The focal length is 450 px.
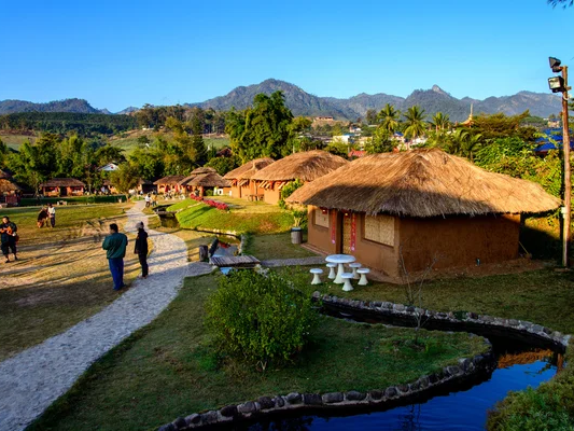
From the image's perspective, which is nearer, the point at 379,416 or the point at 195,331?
the point at 379,416

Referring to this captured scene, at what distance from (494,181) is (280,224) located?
37.7ft

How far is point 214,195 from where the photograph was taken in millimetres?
45498

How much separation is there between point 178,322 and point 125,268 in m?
6.05

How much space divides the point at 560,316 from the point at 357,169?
8470mm

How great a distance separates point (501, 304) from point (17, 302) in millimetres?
10960

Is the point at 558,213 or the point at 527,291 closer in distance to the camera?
the point at 527,291

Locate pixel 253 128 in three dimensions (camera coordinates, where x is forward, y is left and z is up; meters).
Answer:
(43.49, 3.27, 8.46)

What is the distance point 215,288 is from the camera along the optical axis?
11.3m

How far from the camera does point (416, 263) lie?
11.8m

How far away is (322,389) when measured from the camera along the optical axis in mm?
5952

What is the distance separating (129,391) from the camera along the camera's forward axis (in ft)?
19.8

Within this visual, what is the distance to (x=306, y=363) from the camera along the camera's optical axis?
22.1 feet

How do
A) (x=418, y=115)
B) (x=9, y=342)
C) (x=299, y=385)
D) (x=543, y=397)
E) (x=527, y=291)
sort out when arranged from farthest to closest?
(x=418, y=115) → (x=527, y=291) → (x=9, y=342) → (x=299, y=385) → (x=543, y=397)

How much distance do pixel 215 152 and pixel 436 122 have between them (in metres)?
33.6

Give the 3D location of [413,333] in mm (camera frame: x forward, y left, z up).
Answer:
(7925, -2227, -2086)

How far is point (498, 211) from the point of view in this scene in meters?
11.9

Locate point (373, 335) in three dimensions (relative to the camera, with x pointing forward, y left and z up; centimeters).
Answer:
(792, -152, -212)

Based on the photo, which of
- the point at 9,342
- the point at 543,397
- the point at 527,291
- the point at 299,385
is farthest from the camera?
the point at 527,291

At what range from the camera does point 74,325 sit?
8772mm

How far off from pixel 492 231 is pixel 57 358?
36.9 ft

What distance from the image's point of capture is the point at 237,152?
4984 cm

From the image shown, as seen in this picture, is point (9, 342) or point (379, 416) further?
point (9, 342)
